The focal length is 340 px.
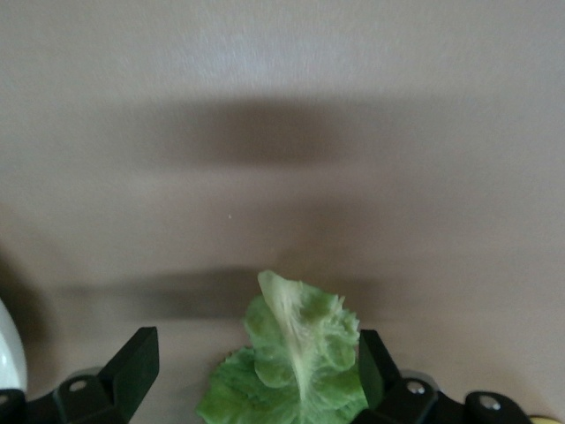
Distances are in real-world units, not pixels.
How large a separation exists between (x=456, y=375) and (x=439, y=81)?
0.173 m

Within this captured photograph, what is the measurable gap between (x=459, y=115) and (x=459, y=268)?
0.267 feet

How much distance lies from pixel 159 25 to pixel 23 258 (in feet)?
0.456

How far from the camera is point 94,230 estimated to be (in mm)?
175

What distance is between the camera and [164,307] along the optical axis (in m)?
0.190

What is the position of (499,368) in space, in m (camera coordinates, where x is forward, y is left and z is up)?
(0.207, -0.131, -0.095)

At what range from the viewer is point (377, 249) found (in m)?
0.180

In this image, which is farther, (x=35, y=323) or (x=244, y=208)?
(x=35, y=323)

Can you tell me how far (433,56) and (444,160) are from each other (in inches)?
1.89

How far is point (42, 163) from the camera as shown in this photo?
16.4 cm

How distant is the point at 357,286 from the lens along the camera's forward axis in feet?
0.616

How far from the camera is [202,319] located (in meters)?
0.193

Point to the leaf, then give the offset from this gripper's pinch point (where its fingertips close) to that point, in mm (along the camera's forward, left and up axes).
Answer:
(295, 362), offset (9, -16, -16)

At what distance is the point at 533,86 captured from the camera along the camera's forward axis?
0.155 meters

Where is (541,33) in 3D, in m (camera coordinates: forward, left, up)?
(0.148, -0.112, 0.079)

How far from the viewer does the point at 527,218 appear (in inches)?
6.91

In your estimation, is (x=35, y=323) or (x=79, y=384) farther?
(x=35, y=323)

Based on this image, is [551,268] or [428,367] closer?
[551,268]
